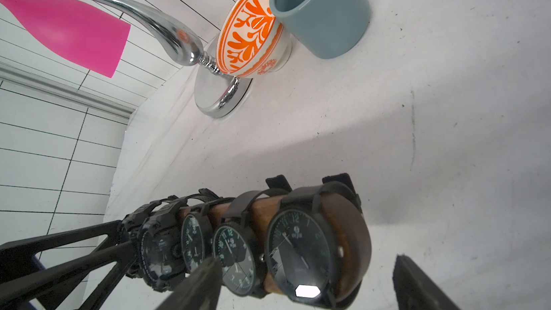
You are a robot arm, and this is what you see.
- How far do I need to slide sideways to line up with the orange-and-white patterned bowl @ [255, 32]?
- left 7.3 cm
- How far do I need to slide sideways to line up with the watch @ [238, 249]?
- left 4.0 cm
- How far do I need to slide sideways to line up with the blue-grey cup @ [320, 5]?
- right 1.0 cm
- Along the approach direction, how far is the blue-grey cup @ [320, 5] past the fingertips?
- 14.8 cm
